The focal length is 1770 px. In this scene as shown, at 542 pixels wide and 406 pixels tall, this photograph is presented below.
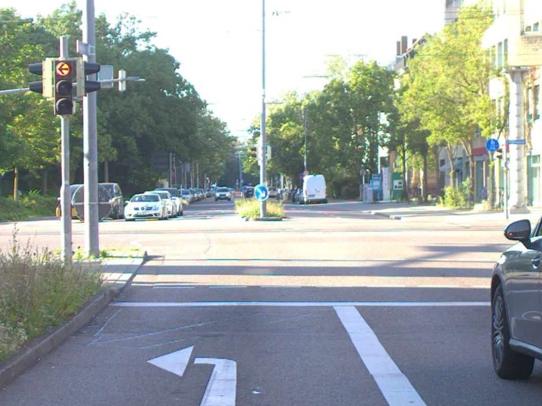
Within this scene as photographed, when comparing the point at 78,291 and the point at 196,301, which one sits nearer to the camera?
the point at 78,291

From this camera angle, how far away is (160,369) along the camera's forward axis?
46.1 ft

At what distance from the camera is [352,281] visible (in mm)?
24396

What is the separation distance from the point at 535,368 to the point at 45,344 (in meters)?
4.19

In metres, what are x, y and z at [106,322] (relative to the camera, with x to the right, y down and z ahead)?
(-1.70, 1.23, 18.30)

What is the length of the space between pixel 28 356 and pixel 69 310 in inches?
140

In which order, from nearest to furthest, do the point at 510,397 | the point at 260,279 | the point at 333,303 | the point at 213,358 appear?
the point at 510,397, the point at 213,358, the point at 333,303, the point at 260,279

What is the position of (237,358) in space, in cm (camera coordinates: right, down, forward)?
(-28, 130, 1486)

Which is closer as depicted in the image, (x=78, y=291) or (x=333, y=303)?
(x=78, y=291)

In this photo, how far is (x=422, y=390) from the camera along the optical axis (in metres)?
12.8

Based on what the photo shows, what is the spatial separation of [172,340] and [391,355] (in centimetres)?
226

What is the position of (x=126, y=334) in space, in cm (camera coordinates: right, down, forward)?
(-138, 125, 1696)

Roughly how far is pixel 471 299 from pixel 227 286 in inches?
138

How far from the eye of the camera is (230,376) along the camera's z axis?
13.5 m

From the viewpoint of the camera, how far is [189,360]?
14.6 m

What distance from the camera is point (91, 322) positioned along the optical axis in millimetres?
17277

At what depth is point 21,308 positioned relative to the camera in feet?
50.0

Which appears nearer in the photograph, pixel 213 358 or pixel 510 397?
pixel 510 397

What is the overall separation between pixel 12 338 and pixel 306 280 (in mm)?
12188

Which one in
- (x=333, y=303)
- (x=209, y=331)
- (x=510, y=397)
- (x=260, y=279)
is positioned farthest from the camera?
(x=260, y=279)

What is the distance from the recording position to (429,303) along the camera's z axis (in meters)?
21.1

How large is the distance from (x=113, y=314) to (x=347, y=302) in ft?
11.1

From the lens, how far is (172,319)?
18.6 meters
